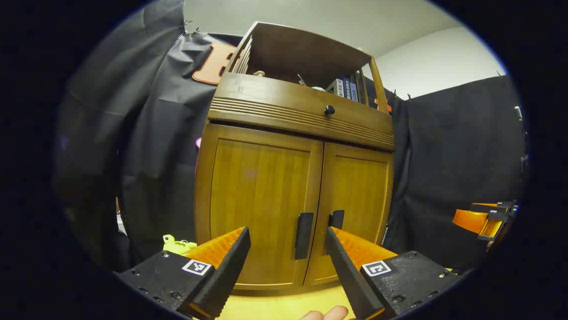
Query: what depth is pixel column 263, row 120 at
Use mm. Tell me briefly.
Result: Approximately 320 mm.
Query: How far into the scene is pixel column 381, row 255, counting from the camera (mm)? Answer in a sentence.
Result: The camera is 77 mm from pixel column 381, row 255.
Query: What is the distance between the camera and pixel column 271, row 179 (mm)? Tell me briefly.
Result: 322 mm or so.
